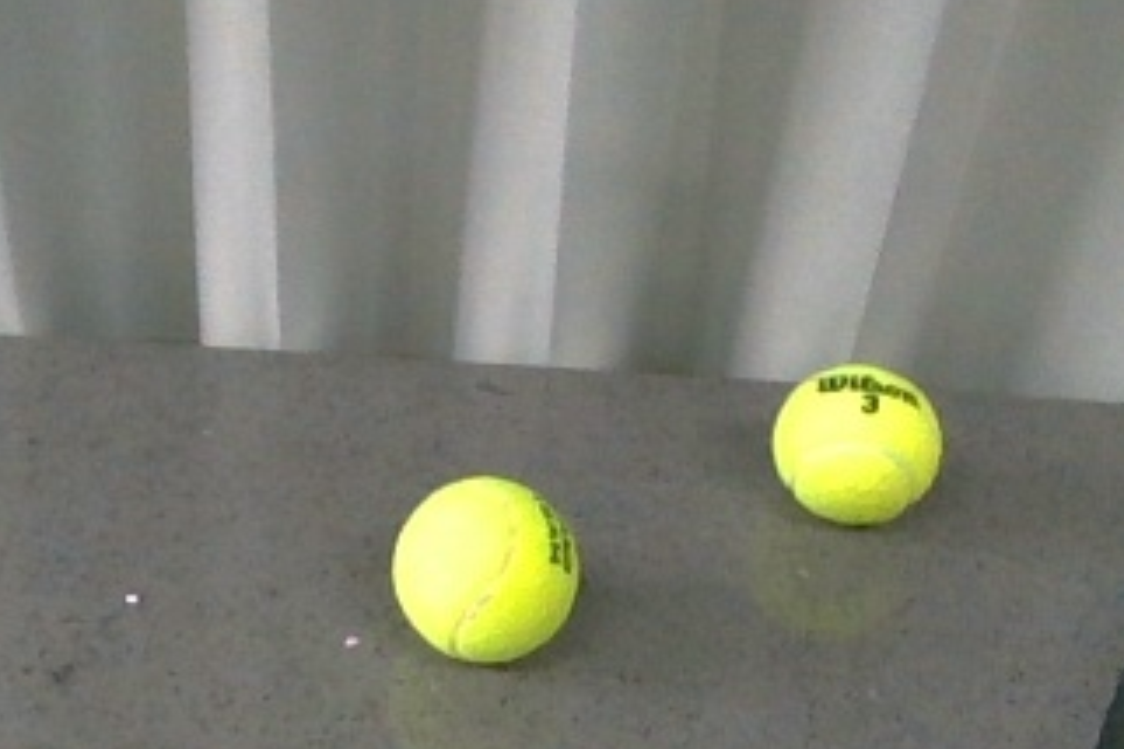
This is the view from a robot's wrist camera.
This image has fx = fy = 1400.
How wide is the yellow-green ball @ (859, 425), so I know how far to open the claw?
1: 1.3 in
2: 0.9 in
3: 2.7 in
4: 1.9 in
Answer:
3
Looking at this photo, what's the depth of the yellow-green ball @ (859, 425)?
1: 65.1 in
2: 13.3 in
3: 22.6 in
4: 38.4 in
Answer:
3
